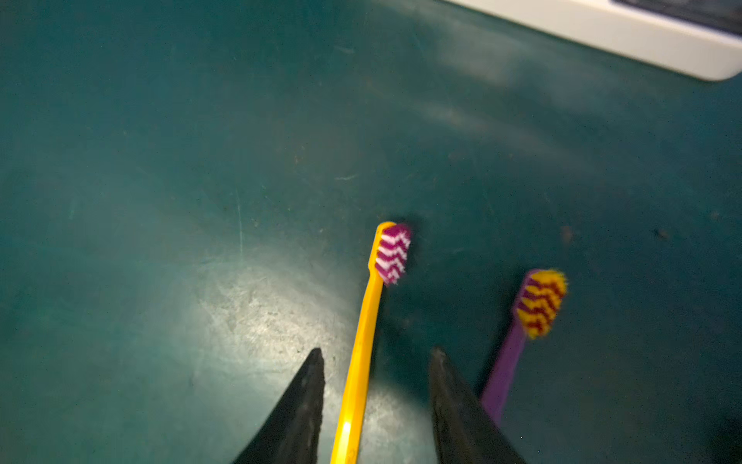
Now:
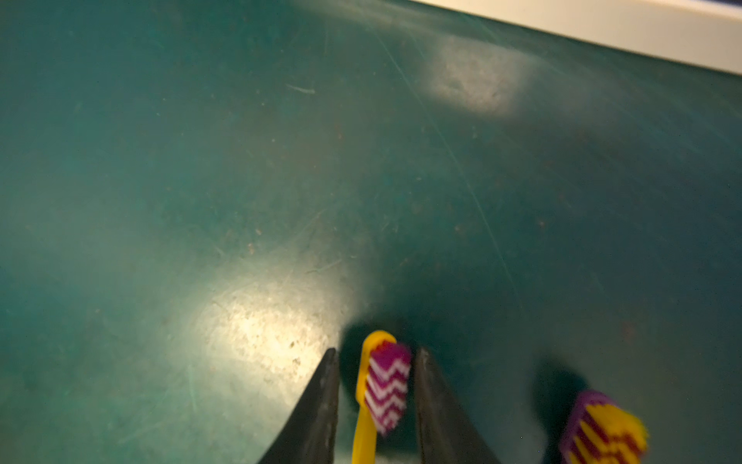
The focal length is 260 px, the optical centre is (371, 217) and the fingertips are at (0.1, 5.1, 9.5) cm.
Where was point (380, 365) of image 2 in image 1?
[389, 235]
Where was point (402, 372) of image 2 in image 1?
[404, 242]
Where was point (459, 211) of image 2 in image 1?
[452, 143]
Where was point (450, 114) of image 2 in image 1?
[452, 75]
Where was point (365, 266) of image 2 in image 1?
[380, 177]
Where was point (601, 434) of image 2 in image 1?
[537, 284]
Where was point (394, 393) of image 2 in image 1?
[397, 256]
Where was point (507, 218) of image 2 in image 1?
[486, 151]
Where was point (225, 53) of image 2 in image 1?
[289, 20]
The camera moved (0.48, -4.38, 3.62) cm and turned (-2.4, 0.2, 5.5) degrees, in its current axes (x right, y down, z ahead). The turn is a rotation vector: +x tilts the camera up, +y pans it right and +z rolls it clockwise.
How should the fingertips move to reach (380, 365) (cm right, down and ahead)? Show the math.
In image 1: (389, 235)
Lens distortion: small
Without the rotation = (389, 235) rotated by (2.4, -0.2, -5.5) degrees = (389, 222)
Disparity in y = 222 - 365 = -143 px
Pixels from centre = 222 - 217 = 5 px
Depth = (focal length × move down - pixels from centre × move ahead) / disparity = (260 × (-4.38) - 5 × 3.62) / (-143) = (-1138.8 - 18.1) / (-143) = -1156.9 / (-143) = 8.1 cm
Right of the camera ≈ 0.3 cm
Down from the camera ≈ 4.3 cm
Offset = (right, down, depth) - fingertips = (0.3, 4.3, 8.1) - (0.1, 5.1, 9.5) = (0.2, -0.8, -1.4) cm
Is that point where the fingertips would close? maybe
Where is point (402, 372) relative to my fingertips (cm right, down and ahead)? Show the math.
In image 1: (404, 242)
Lens distortion: small
Without the rotation = (404, 242) rotated by (2.4, -0.2, -5.5) degrees = (405, 228)
Disparity in y = 228 - 372 = -144 px
Pixels from centre = 228 - 217 = 11 px
Depth = (focal length × move down - pixels from centre × move ahead) / disparity = (260 × (-4.38) - 11 × 3.62) / (-144) = (-1138.8 - 39.82) / (-144) = -1178.62 / (-144) = 8.2 cm
Right of the camera ≈ 1.0 cm
Down from the camera ≈ 4.6 cm
Offset = (right, down, depth) - fingertips = (1.0, 4.6, 8.2) - (0.1, 5.1, 9.5) = (0.9, -0.5, -1.3) cm
Is that point where the fingertips would close? maybe
